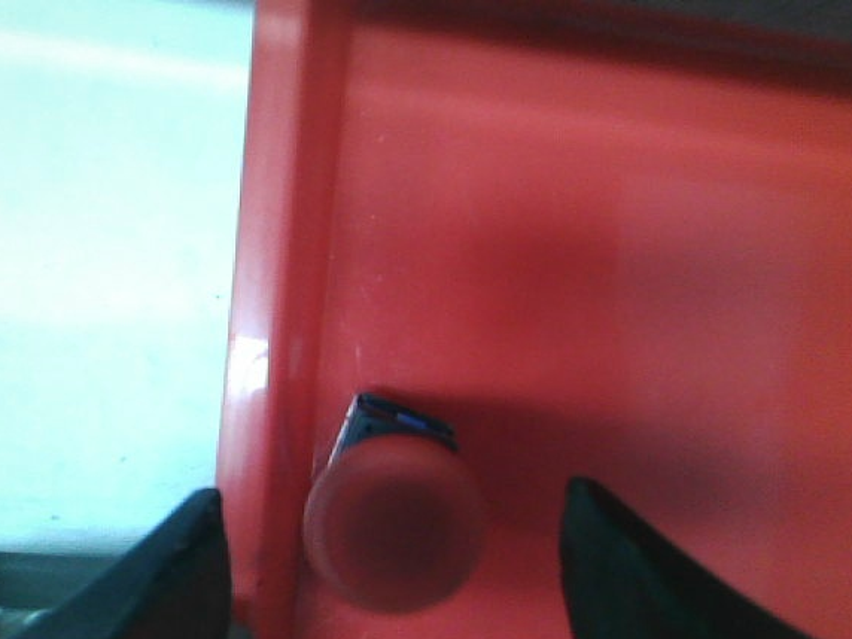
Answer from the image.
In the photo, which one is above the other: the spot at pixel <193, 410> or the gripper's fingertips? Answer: The spot at pixel <193, 410>.
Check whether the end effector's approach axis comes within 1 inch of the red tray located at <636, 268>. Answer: No.
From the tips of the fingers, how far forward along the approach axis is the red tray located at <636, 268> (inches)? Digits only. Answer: 4.7
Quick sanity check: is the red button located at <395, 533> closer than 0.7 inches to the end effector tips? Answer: No.
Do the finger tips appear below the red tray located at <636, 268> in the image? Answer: Yes.
